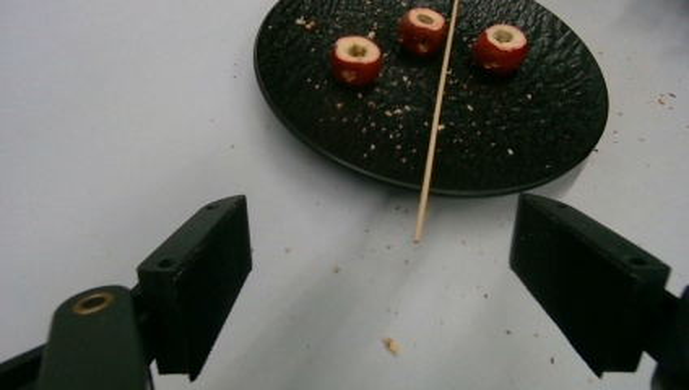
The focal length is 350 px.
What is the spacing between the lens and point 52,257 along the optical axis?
154 mm

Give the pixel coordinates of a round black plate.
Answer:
(537, 138)

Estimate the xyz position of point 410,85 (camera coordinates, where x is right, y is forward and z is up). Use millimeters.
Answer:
(41, 214, 67)

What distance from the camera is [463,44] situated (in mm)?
240

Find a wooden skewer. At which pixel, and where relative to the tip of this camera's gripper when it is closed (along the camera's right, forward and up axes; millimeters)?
(436,114), offset (36, 65, 47)

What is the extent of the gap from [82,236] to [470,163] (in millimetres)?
188

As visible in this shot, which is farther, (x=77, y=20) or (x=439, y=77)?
(x=77, y=20)

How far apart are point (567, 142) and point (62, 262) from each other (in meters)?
0.249

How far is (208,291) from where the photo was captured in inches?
2.90

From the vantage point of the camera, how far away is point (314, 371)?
136 mm

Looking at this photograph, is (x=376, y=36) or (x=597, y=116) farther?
(x=376, y=36)

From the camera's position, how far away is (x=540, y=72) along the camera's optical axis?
0.729 ft

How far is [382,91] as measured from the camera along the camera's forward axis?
209 mm

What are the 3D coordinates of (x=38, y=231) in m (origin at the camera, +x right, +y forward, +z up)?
(-0.140, 0.160, -0.017)

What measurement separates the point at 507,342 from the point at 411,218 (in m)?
0.067

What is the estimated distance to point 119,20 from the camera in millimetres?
245

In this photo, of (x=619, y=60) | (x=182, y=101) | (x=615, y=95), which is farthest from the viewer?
(x=619, y=60)

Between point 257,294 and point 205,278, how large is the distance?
0.083 m

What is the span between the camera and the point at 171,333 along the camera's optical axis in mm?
65
